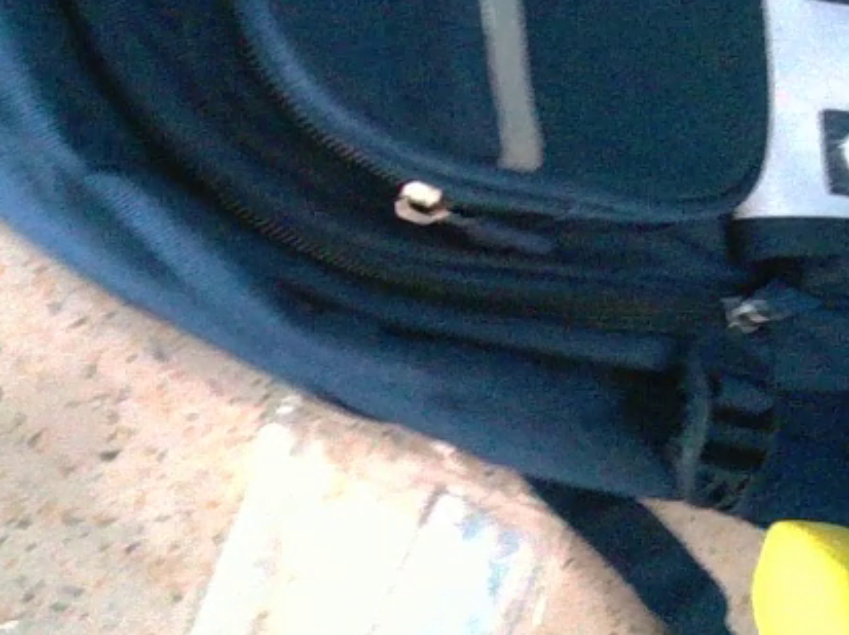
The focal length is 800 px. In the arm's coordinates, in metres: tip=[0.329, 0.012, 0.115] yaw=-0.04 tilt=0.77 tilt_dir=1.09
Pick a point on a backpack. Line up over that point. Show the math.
Backpack: at (545, 114)
Spot straight below the gripper: (191, 494)
Error right in the picture ≈ 0.061 m
Error up in the picture ≈ 0.080 m
Picture right, in the arm's axes = (cos(yaw), sin(yaw)) = (cos(-0.04), sin(-0.04)) = (0.999, -0.040)
Picture up, in the arm's axes = (-sin(yaw), cos(yaw)) = (0.040, 0.999)
Move = error right × picture right + error up × picture up = 0.061 × (0.999, -0.040) + 0.080 × (0.040, 0.999) = (0.064, 0.077) m
Target = tip + move = (0.329, 0.012) + (0.064, 0.077) = (0.393, 0.089) m
Distance to move = √(0.064² + 0.077²) = 0.100 m
Already lined up (within 0.02 m)? 0.100 ≥ 0.02, so no
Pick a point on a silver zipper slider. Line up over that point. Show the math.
Silver zipper slider: at (422, 204)
Spot straight below the gripper: (191, 494)
Error right in the picture ≈ 0.034 m
Error up in the picture ≈ 0.059 m
Picture right, in the arm's axes = (cos(yaw), sin(yaw)) = (cos(-0.04), sin(-0.04)) = (0.999, -0.040)
Picture up, in the arm's axes = (-sin(yaw), cos(yaw)) = (0.040, 0.999)
Move = error right × picture right + error up × picture up = 0.034 × (0.999, -0.040) + 0.059 × (0.040, 0.999) = (0.036, 0.058) m
Target = tip + move = (0.329, 0.012) + (0.036, 0.058) = (0.365, 0.070) m
Distance to move = √(0.036² + 0.058²) = 0.068 m
Already lined up (within 0.02 m)? 0.068 ≥ 0.02, so no
